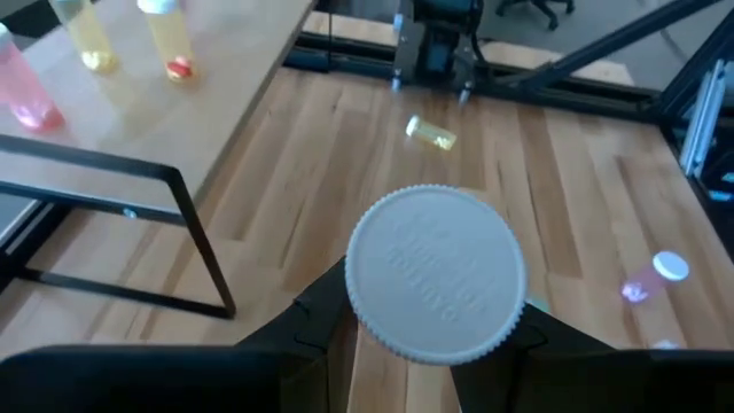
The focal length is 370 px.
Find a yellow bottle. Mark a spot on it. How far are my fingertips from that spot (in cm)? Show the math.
Where the fingertips would meet: pixel (403, 274), depth ≈ 11.0 cm
Yellow bottle: pixel (166, 22), depth ≈ 26.0 cm
Ahead = object depth - fingertip depth = 26.0 - 11.0 = 15.0 cm
Right of the fingertips ≈ -15.3 cm
Down from the fingertips ≈ -15.1 cm
Total distance = √(ahead² + right² + down²) = √(15.0² + (-15.3)² + (-15.1)²) = 26.2 cm
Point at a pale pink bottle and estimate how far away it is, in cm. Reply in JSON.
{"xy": [24, 95], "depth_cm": 23.2}
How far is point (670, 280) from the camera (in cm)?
33.2
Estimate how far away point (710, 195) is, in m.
0.483
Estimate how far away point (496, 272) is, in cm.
6.4
